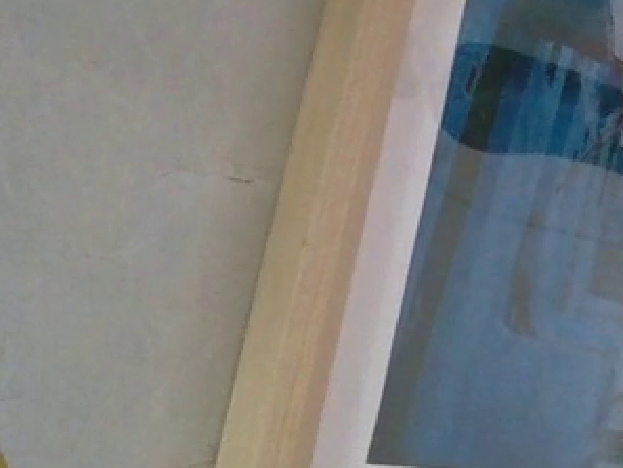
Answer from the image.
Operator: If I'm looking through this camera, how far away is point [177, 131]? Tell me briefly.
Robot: The depth is 0.216 metres.
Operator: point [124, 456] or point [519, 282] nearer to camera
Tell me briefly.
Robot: Point [124, 456] is closer to the camera.
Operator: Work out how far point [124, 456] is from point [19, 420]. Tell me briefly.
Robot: The distance is about 0.033 metres.
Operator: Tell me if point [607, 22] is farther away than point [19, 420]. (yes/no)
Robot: yes
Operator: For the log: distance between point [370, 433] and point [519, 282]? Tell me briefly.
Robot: My estimate is 0.073 metres.
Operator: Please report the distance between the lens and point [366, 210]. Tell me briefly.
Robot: It's roughly 0.245 metres from the lens.
